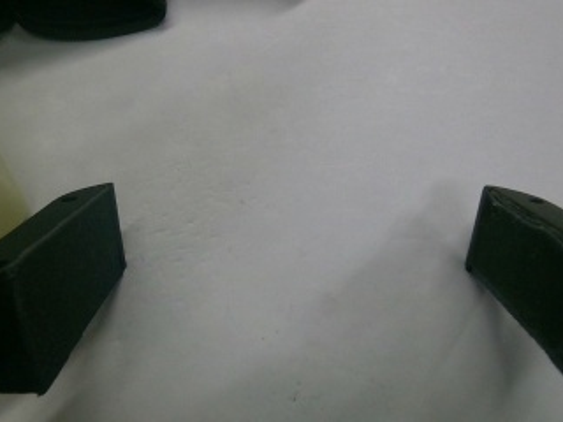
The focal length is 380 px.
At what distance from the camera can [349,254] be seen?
101mm

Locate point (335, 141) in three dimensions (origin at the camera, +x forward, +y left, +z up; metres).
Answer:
(0.116, -0.016, 0.021)

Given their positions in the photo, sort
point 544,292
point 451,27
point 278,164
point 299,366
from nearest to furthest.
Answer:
point 544,292, point 299,366, point 278,164, point 451,27

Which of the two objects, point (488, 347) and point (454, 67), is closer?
point (488, 347)

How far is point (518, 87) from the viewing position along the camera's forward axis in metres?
0.13

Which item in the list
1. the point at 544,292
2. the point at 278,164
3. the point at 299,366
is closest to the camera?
the point at 544,292

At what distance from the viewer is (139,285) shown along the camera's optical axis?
96 millimetres

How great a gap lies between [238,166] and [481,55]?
9.5 centimetres

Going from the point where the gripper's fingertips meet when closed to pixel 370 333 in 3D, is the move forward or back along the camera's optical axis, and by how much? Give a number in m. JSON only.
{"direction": "back", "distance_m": 0.019}

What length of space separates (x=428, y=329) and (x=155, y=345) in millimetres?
66

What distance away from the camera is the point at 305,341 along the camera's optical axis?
92 millimetres

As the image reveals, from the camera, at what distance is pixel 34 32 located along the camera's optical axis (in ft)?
0.42

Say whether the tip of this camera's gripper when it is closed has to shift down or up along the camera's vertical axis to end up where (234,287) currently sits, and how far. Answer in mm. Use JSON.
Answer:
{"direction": "down", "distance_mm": 17}

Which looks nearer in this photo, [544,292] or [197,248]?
[544,292]

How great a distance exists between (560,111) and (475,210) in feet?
0.17

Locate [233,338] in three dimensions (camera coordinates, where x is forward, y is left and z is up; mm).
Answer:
(91, 12, -31)

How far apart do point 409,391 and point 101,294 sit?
0.236 ft

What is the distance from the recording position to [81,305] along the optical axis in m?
0.07

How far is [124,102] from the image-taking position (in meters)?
0.12

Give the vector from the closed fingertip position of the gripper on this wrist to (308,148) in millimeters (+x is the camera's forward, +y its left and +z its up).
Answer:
(2, -1, 21)

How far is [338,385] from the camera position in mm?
88

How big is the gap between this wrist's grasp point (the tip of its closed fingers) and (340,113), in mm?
36

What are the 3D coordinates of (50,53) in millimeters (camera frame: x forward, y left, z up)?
(125, 77, 53)

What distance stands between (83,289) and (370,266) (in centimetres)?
6.7

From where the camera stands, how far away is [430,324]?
0.10 meters

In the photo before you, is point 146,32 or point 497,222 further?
point 146,32

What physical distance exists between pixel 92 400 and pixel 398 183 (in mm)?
95
